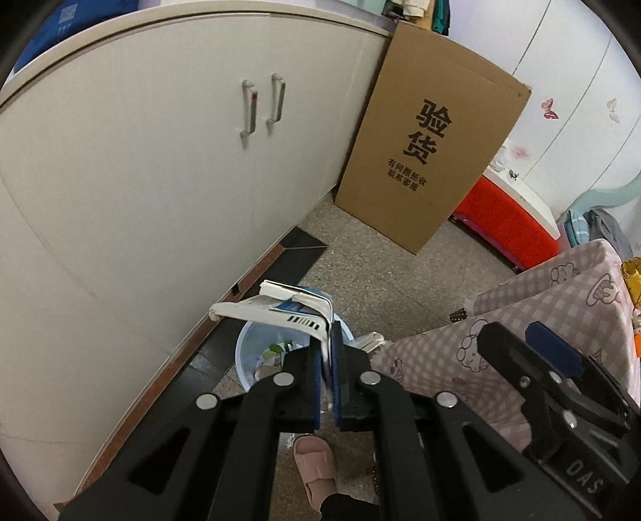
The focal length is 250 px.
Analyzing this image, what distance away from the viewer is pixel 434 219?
87.2 centimetres

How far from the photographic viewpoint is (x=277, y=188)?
60.4 centimetres

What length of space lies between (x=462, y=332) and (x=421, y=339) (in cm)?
10.6

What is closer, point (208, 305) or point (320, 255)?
point (208, 305)

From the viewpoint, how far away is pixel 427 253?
106.1 cm

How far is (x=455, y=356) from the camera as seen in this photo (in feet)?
1.078

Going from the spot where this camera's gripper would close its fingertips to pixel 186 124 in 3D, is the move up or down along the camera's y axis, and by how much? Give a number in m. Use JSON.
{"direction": "up", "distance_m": 0.224}

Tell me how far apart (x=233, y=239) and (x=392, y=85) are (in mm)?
661

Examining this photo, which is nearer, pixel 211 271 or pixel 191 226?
pixel 191 226

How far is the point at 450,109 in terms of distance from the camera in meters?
0.552

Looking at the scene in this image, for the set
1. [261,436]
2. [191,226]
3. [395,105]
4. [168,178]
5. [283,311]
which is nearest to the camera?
[261,436]

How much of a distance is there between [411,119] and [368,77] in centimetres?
19.3

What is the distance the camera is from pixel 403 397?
0.215 ft

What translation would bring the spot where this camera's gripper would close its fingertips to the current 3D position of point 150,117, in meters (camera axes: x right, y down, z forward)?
(-0.198, -0.208, 0.061)

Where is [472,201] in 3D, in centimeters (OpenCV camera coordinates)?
(76.3, -33.4, 105.5)

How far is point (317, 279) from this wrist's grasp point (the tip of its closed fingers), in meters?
0.740

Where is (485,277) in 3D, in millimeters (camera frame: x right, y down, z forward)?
(848, 54, 1078)

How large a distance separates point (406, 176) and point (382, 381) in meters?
0.865

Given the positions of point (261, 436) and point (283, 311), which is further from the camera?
point (283, 311)

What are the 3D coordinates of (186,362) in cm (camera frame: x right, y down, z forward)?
(-41.3, 28.9, 62.9)

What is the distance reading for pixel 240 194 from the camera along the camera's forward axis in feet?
1.567

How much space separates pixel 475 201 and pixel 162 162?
1281mm

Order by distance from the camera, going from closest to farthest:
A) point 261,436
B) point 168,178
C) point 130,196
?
point 261,436 → point 130,196 → point 168,178

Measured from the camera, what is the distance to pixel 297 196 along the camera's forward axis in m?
0.752

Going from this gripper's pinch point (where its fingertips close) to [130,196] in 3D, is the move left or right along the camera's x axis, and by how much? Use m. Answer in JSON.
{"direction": "left", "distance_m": 0.246}

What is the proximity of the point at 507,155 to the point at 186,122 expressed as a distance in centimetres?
134.0

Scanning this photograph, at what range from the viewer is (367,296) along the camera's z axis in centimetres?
87.4
